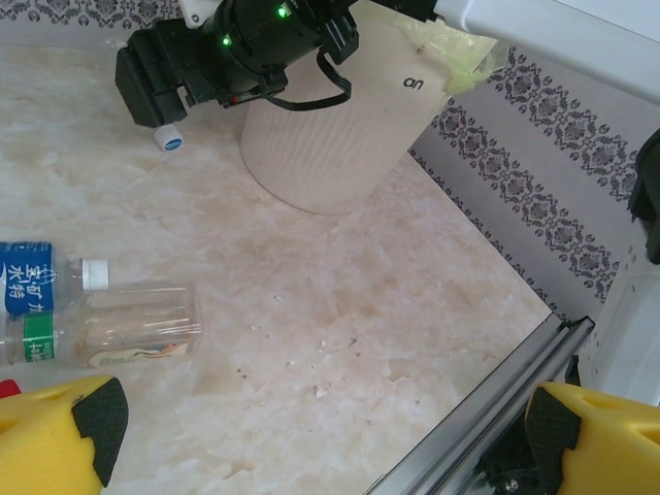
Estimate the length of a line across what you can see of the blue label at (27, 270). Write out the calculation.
Real size: about 5.9 cm
Opposite edges: (26, 241), (29, 313)
Apparent size = sqrt((29 - 26)^2 + (313 - 241)^2) = 72 px
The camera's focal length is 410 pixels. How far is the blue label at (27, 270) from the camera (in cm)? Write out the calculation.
Depth = focal length * real size / apparent size = 410 * 5.9 / 72 = 33.6 cm
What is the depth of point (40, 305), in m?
0.33
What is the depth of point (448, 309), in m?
0.58
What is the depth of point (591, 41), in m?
0.21
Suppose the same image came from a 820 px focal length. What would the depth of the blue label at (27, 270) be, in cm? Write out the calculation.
Depth = focal length * real size / apparent size = 820 * 5.9 / 72 = 67.2 cm
